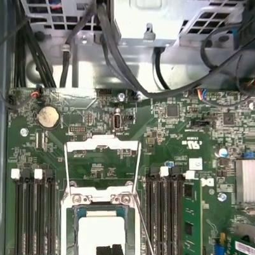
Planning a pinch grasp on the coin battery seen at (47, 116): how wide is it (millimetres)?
22 millimetres
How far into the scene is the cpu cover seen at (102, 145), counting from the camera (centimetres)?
24.6 centimetres
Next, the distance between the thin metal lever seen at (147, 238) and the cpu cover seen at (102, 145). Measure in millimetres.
99 millimetres
